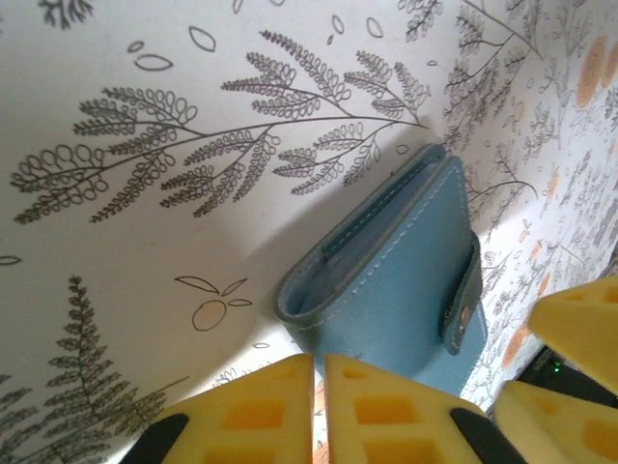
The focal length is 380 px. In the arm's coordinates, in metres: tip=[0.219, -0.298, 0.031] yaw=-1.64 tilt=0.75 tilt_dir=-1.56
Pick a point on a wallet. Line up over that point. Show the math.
Wallet: pixel (384, 294)
Spot straight below the gripper: (275, 337)
Gap right in the image ~ 0.022 m
Gap up in the image ~ 0.014 m
Image right, in the arm's axes = (cos(yaw), sin(yaw)) = (cos(-1.64), sin(-1.64)) = (-0.069, -0.998)
Image up, in the arm's axes = (-sin(yaw), cos(yaw)) = (0.998, -0.069)
Move = gap right * image right + gap up * image up = 0.022 * (-0.069, -0.998) + 0.014 * (0.998, -0.069) = (0.012, -0.023) m
New position = tip + move = (0.219, -0.298) + (0.012, -0.023) = (0.231, -0.321) m
Length of the move = sqrt(0.012**2 + (-0.023)**2) = 0.026 m
Lined up already (within 0.02 m)? 0.026 >= 0.02, so no
